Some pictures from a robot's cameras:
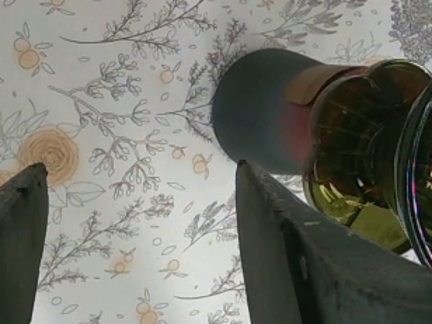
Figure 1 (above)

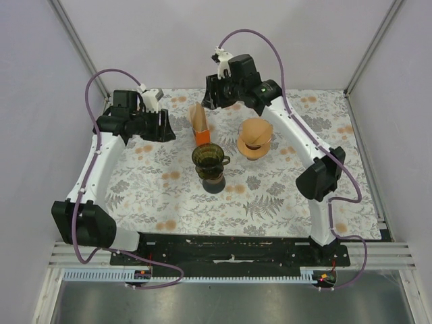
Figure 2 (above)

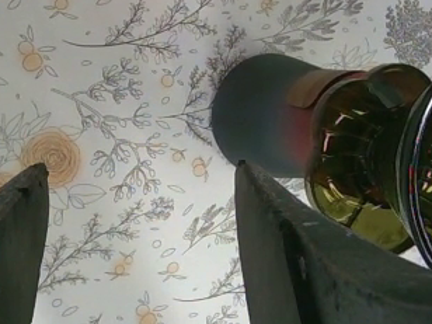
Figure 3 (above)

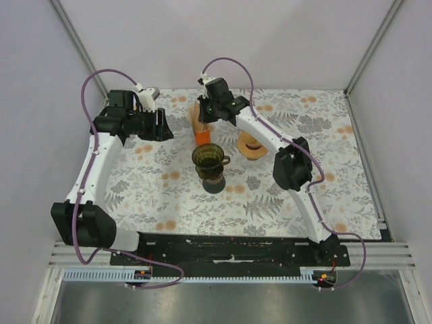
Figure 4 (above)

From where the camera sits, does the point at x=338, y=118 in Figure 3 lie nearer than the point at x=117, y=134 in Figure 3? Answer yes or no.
yes

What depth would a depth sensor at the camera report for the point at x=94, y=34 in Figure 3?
The camera is 35.2 cm from the point at x=94, y=34 in Figure 3.

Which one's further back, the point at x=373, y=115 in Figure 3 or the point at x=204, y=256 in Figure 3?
The point at x=204, y=256 in Figure 3, by depth.

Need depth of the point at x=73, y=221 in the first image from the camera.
36.7 cm.

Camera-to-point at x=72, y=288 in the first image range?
About 37.5 cm.

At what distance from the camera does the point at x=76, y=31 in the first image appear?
Depth: 34.3 cm.

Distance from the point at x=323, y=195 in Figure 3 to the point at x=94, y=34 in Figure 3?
Best guess: 18.1 cm.

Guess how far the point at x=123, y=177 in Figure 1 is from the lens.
Somewhere near 37.6 cm.

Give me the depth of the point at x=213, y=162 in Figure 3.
Approximately 40.7 cm.

